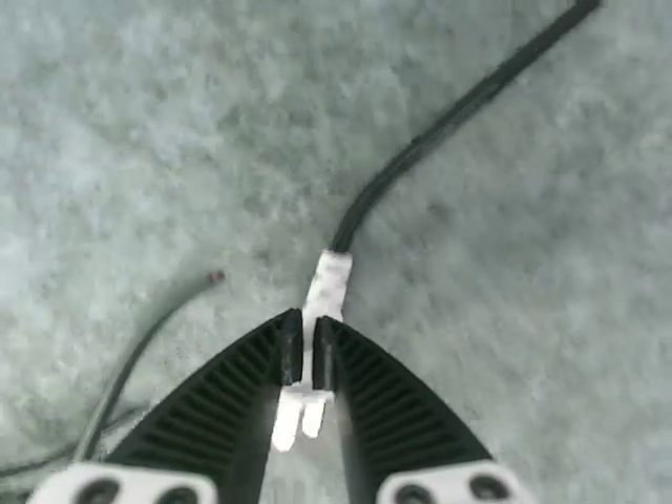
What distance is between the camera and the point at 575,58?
0.341 ft

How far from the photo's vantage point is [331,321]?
0.12m

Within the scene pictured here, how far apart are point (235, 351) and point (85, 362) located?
0.06m

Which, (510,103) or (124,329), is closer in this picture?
(510,103)

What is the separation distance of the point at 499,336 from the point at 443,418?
4.5cm

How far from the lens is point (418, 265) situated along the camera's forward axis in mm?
123

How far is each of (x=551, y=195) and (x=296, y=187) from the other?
6.2 cm

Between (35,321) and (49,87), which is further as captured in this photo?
(35,321)

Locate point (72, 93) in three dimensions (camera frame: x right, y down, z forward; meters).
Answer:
(-0.065, -0.038, 0.113)

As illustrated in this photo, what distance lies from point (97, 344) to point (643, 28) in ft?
0.52

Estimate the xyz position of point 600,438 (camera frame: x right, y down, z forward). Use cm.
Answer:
(7.4, 5.4, 13.9)

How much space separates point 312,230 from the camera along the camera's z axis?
122mm

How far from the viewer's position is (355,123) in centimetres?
11.2

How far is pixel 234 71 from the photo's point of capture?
0.11 metres

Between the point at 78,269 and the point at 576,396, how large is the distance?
0.469 feet

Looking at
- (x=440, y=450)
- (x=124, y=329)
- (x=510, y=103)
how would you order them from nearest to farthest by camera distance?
1. (x=440, y=450)
2. (x=510, y=103)
3. (x=124, y=329)

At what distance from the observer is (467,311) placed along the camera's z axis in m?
0.13

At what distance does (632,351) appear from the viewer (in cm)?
12.8

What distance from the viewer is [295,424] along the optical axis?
14.2 cm

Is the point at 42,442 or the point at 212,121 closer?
the point at 212,121

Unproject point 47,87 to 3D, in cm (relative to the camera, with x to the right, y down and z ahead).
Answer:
(-7.1, -3.9, 11.3)

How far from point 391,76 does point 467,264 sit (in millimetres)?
50

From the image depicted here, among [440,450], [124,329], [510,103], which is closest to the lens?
[440,450]
